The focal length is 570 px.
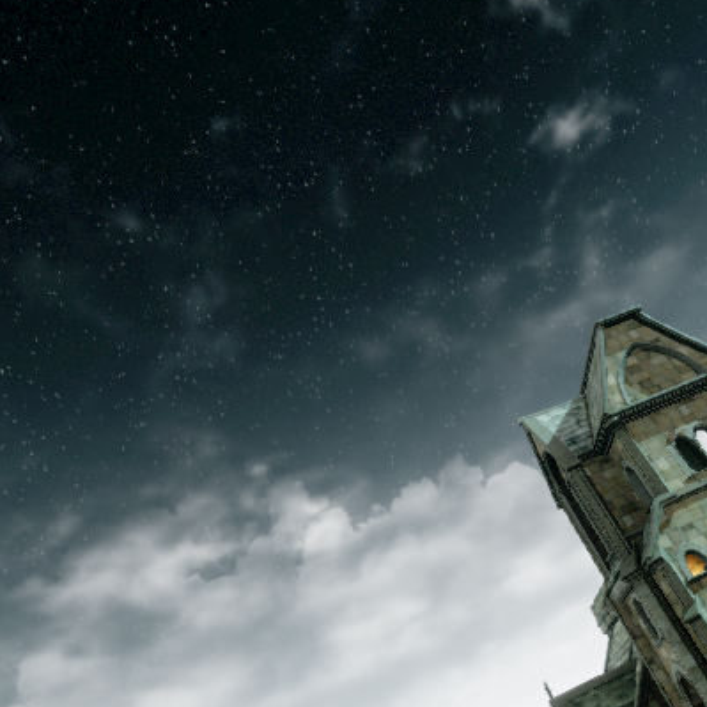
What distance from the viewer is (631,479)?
22383mm

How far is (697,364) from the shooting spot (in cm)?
2293

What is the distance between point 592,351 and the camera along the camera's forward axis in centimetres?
2624

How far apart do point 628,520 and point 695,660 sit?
229 inches

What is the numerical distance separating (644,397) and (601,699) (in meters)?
15.7

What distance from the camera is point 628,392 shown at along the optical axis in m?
23.2

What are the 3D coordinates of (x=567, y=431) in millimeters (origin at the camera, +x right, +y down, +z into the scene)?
(10563, 3859, 26068)

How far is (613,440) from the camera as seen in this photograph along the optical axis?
75.1ft

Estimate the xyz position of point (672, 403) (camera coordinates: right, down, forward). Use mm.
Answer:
(13698, 2142, 22310)

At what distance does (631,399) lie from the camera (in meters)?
22.9

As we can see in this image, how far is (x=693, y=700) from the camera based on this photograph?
1916cm

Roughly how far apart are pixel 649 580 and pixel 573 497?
21.5 ft

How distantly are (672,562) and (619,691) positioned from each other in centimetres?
1204

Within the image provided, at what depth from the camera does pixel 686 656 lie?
1800 centimetres

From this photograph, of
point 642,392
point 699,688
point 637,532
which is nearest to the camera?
point 699,688

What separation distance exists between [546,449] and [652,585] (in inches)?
320

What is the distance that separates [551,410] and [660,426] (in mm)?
6693

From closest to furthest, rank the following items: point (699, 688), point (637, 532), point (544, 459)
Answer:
point (699, 688) → point (637, 532) → point (544, 459)

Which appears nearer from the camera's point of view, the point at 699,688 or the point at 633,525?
the point at 699,688

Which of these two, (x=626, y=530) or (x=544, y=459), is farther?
(x=544, y=459)

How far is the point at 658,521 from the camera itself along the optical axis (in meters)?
19.1

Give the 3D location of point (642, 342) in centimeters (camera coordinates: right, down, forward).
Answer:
(1324, -44, 2424)
